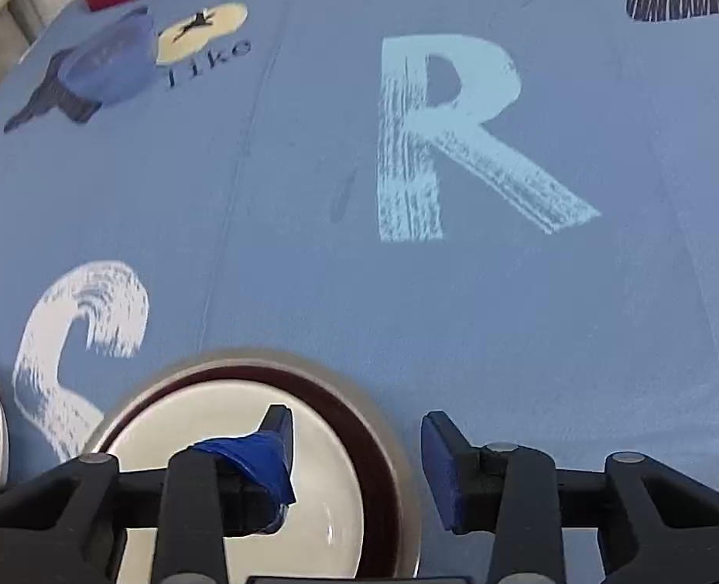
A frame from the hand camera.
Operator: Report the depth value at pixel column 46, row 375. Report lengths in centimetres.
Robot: 31.1 cm
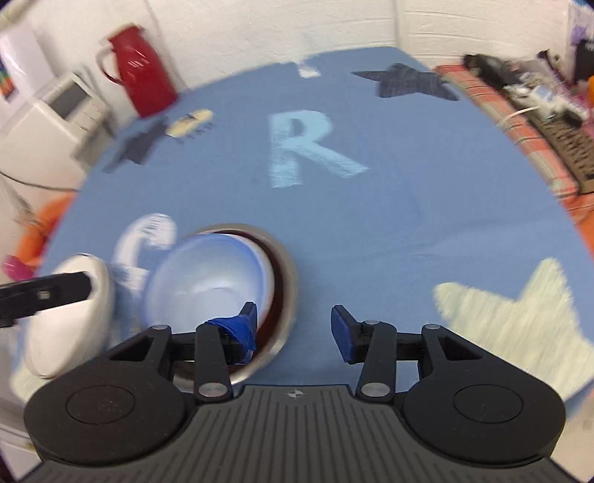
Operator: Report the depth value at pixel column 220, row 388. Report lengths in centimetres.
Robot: 5.6 cm
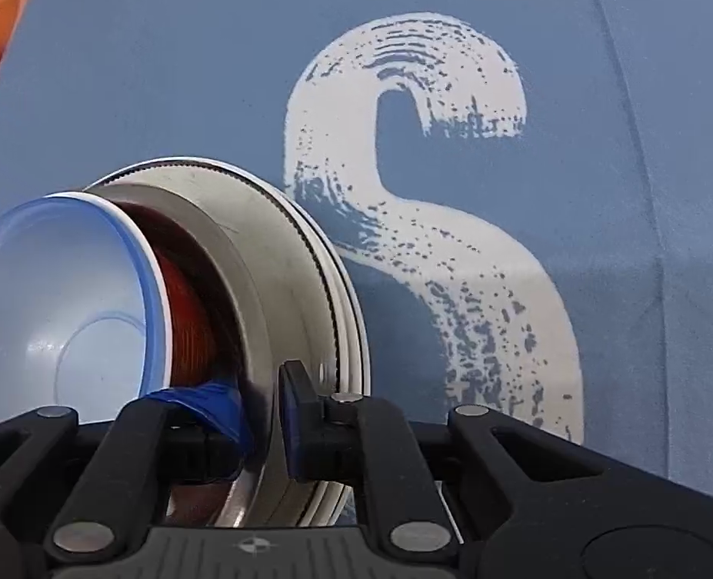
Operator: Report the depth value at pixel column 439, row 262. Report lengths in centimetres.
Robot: 20.2 cm
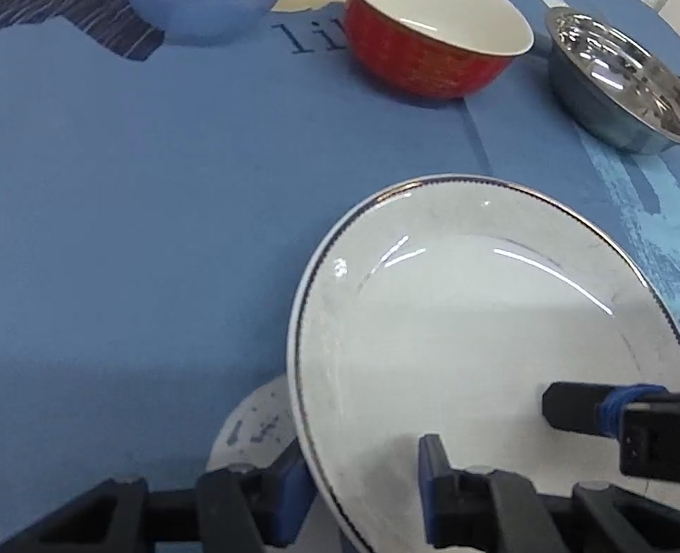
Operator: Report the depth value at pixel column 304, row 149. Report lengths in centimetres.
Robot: 24.2 cm
